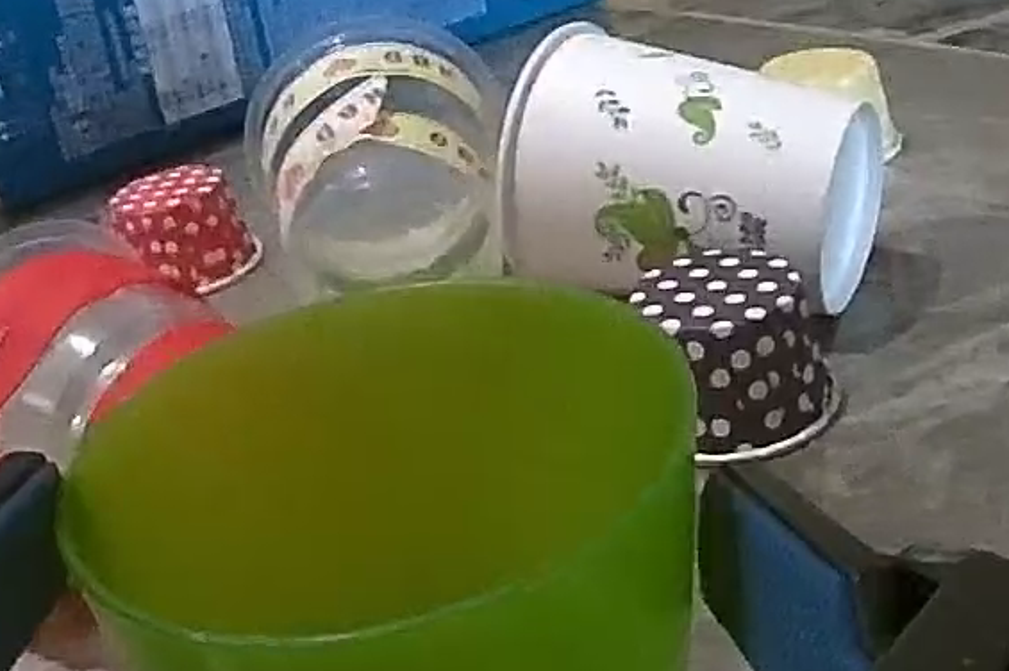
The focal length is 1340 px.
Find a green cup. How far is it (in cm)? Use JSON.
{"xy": [383, 575], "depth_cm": 17.2}
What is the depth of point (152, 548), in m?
0.15
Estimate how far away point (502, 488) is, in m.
0.17
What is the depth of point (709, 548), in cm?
14.0
